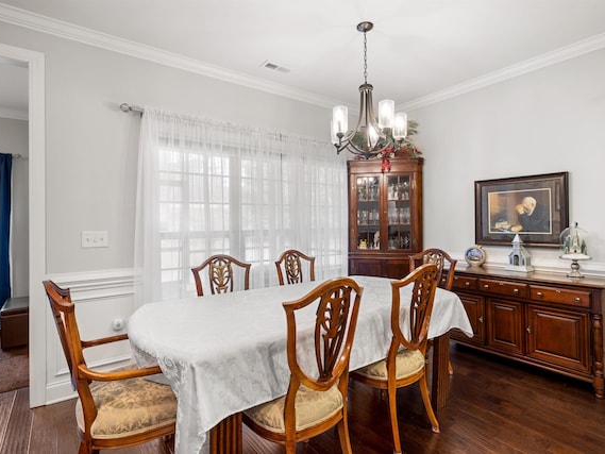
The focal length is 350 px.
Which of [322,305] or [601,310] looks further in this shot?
[601,310]

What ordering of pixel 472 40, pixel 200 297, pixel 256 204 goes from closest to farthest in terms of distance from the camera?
pixel 200 297, pixel 472 40, pixel 256 204

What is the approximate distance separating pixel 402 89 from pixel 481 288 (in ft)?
7.73

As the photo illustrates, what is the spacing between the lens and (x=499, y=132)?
3.62 meters

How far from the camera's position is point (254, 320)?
6.12 ft

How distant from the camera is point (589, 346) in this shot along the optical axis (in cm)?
263

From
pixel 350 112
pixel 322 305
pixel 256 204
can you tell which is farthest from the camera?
pixel 350 112

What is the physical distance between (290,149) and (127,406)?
3.02 meters

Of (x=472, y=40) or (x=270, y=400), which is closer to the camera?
(x=270, y=400)

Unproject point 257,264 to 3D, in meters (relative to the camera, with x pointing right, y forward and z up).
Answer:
(-0.47, 3.70, -0.39)

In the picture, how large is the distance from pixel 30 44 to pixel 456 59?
3.54m

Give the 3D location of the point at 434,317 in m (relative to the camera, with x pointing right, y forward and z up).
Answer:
(0.88, 2.32, -0.60)

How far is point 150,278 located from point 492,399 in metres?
2.88

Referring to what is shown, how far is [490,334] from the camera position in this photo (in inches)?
127

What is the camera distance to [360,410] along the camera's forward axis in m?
2.43

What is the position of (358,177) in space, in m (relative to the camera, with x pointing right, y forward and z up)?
(0.71, 4.37, 0.63)

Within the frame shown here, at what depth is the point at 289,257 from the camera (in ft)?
10.8

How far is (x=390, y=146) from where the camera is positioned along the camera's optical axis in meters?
2.87

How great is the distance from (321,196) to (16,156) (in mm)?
4021

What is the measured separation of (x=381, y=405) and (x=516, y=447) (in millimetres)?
835

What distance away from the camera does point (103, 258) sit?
9.58 ft

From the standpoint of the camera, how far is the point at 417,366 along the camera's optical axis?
211 cm

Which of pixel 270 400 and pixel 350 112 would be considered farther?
pixel 350 112
